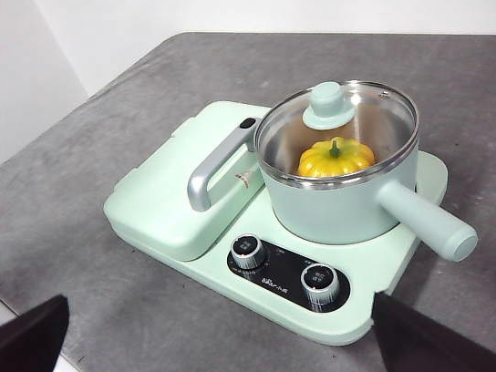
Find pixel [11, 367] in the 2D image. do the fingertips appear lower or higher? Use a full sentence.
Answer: The fingertips are higher in the 2D image.
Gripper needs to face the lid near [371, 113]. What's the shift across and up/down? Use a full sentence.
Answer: Pointing the fingers straight at the lid near [371, 113] calls for a shift of 15.6 centimeters right and 0.9 centimeters up.
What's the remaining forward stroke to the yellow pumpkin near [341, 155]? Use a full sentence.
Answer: For the fingertips to be even with the yellow pumpkin near [341, 155], the arm must advance 31.5 centimeters.
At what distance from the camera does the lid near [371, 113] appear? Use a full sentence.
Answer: The depth of the lid near [371, 113] is 42.5 centimeters.
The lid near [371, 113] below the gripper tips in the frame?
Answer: No.
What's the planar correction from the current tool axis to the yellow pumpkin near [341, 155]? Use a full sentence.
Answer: To center the yellow pumpkin near [341, 155] on the tool axis, the gripper moves 12.6 centimeters right and 3.2 centimeters down.
